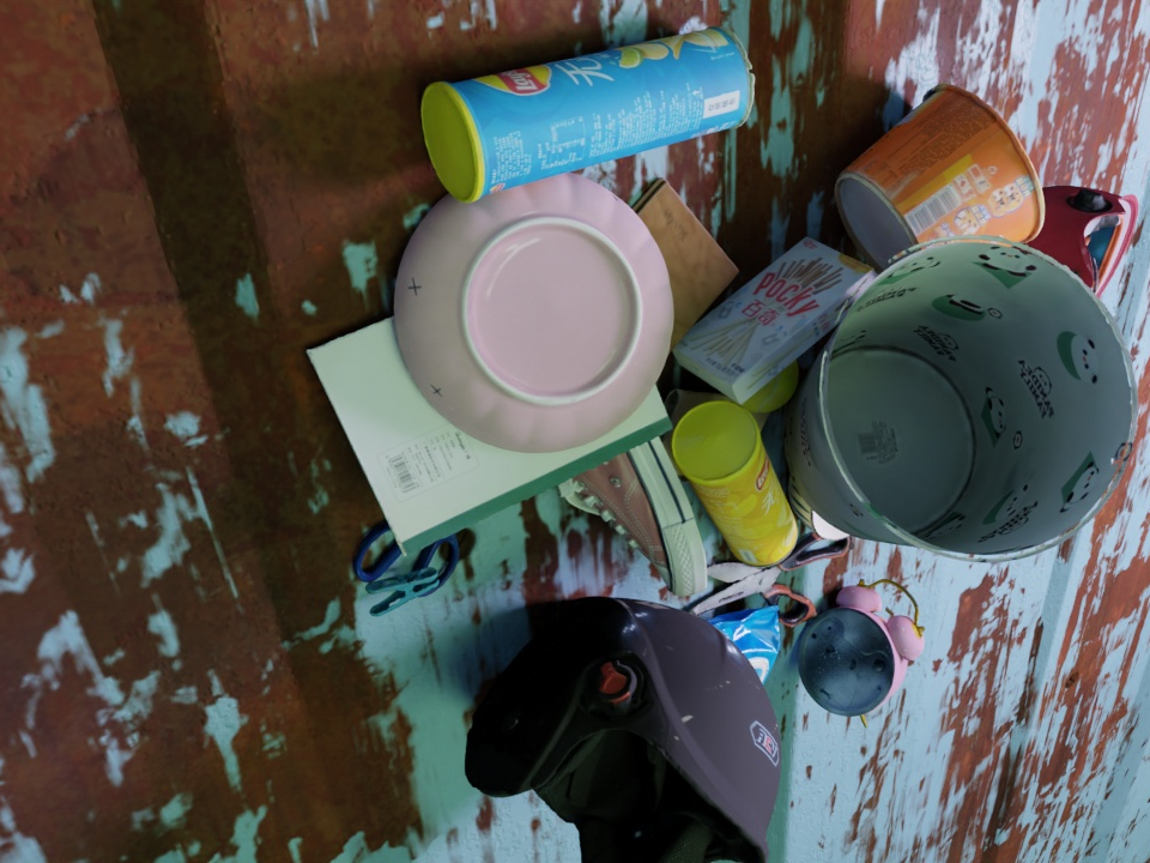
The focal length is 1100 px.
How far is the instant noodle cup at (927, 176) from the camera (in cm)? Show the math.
Opposite edges: (834, 189), (1043, 190)
Actual span ≈ 17.1 cm
Span in pixels = sqrt((1043 - 834)^2 + (190 - 189)^2) = 209 px
Distance from the camera = focal length * actual span / span in pixels = 1100 * 17.1 / 209 = 90.0 cm
